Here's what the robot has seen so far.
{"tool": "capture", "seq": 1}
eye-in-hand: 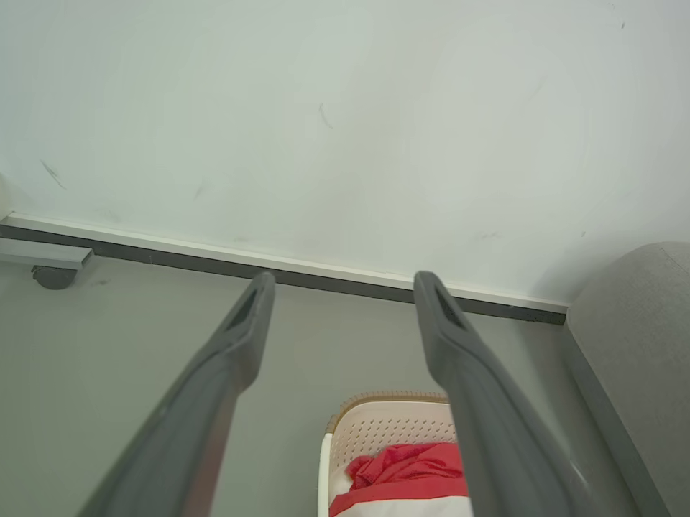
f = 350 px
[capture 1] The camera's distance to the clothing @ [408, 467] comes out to 45 cm.
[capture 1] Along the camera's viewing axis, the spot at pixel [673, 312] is 49 cm out.
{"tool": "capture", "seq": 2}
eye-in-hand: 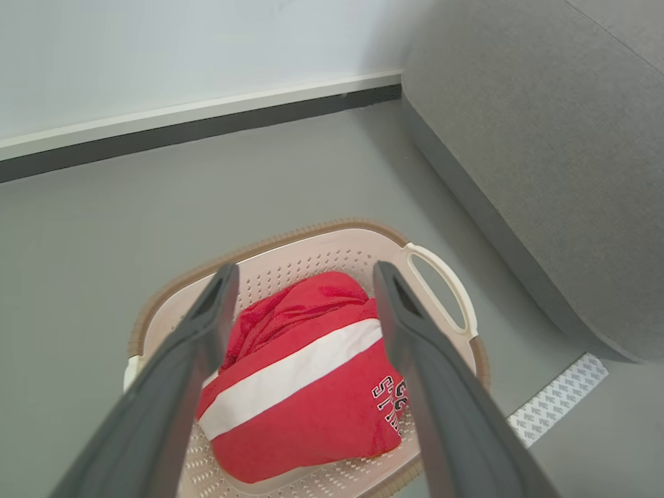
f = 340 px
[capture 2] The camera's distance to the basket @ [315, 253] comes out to 38 cm.
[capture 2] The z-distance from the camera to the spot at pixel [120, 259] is 43 cm.
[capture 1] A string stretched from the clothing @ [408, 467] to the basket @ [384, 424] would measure 6 cm.
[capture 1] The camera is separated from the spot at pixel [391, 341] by 69 cm.
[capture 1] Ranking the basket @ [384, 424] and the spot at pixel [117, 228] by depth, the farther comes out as the spot at pixel [117, 228].
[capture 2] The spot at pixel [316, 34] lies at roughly 52 cm from the camera.
